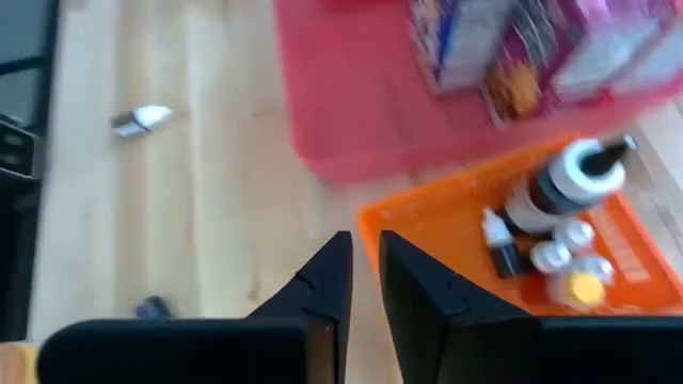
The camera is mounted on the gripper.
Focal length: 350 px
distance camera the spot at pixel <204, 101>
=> about 323 mm
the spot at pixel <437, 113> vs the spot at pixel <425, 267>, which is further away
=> the spot at pixel <437, 113>
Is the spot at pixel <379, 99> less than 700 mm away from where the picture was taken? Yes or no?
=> yes
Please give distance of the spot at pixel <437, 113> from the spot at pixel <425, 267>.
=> about 238 mm
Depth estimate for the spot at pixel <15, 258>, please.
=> about 290 mm
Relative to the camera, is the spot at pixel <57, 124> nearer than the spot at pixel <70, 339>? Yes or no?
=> no
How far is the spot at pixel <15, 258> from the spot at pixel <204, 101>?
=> about 206 mm
